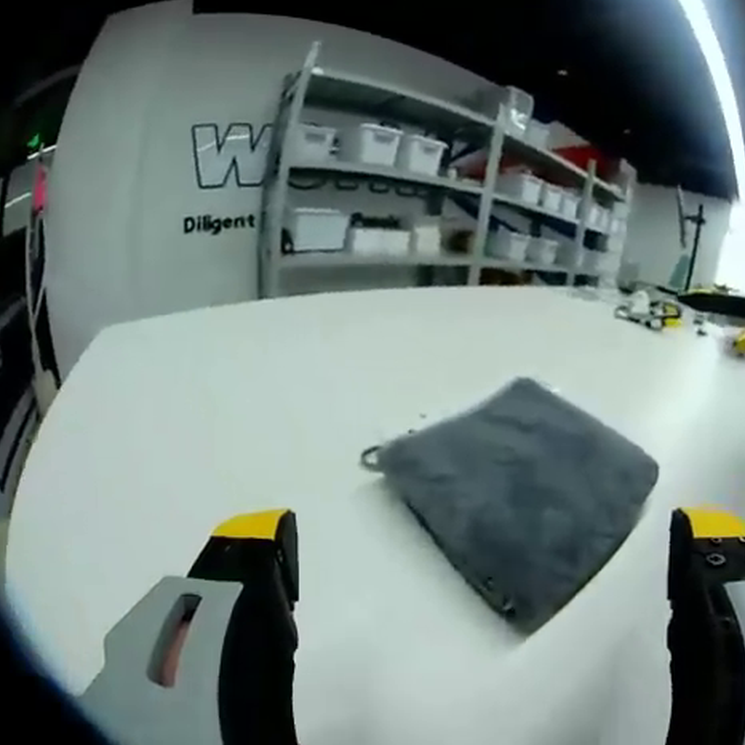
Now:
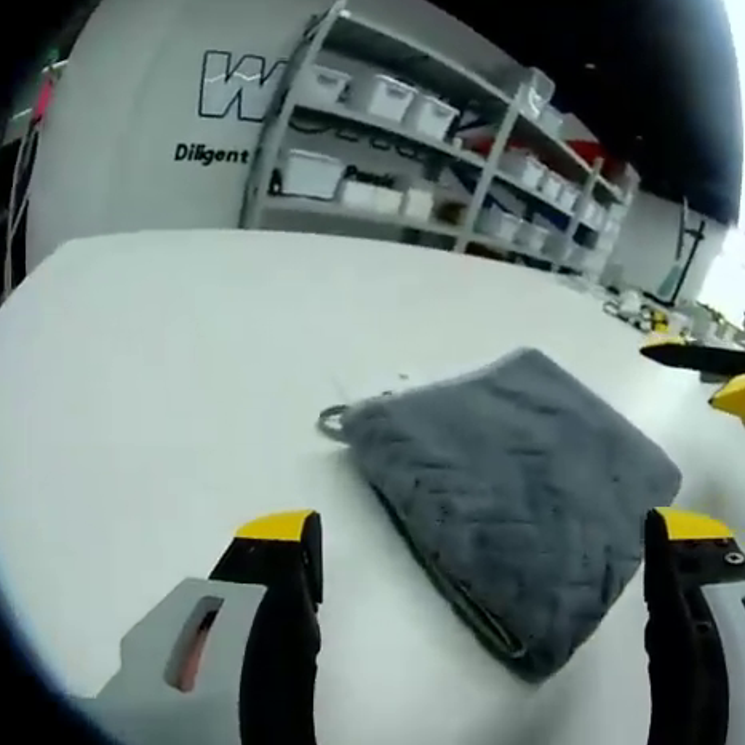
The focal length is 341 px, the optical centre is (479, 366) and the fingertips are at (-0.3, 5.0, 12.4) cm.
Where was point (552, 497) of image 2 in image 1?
[536, 494]
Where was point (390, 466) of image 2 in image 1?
[414, 486]
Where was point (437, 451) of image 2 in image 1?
[447, 471]
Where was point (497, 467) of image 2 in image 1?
[493, 476]
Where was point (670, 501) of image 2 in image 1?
[646, 487]
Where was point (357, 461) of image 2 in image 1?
[392, 485]
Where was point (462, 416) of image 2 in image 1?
[467, 443]
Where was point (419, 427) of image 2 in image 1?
[432, 455]
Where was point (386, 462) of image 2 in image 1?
[410, 484]
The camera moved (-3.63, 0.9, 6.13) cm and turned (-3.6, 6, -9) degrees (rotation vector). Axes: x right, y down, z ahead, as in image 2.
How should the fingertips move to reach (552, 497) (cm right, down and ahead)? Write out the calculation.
Same point in image 1: (536, 494)
Lens distortion: small
Without the rotation = (536, 494) rotated by (3.6, -6, 9) degrees = (481, 473)
Parallax in x = 481 − 552 = -71 px
Pixels from centre = 481 − 479 = 2 px
Depth = (focal length × move right − pixels from centre × move ahead) ÷ parallax = (341 × (-3.63) − 2 × 6.13) ÷ (-71) = (-1237.83 − 12.26) ÷ (-71) = -1250.09 ÷ (-71) = 17.6 cm
Right of the camera ≈ 4.1 cm
Down from the camera ≈ 7.3 cm
From the fingertips = (right, down, depth) − fingertips = (4.1, 7.3, 17.6) − (-0.3, 5.0, 12.4) = (4.4, 2.3, 5.2) cm
If I closed now, would that point be between the fingertips? no
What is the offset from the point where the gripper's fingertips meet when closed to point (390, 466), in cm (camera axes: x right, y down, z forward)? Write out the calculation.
Same point in image 1: (414, 486)
Lens distortion: small
Without the rotation = (414, 486) rotated by (3.6, -6, 9) degrees = (361, 451)
Parallax in x = 361 − 390 = -29 px
Pixels from centre = 361 − 479 = -118 px
Depth = (focal length × move right − pixels from centre × move ahead) ÷ parallax = (341 × (-3.63) − (-118) × 6.13) ÷ (-29) = (-1237.83 − (-723.34)) ÷ (-29) = -514.49 ÷ (-29) = 17.7 cm
Right of the camera ≈ -4.9 cm
Down from the camera ≈ 5.5 cm
From the fingertips = (right, down, depth) − fingertips = (-4.9, 5.5, 17.7) − (-0.3, 5.0, 12.4) = (-4.6, 0.5, 5.3) cm
If I closed now, would that point be between the fingertips? no
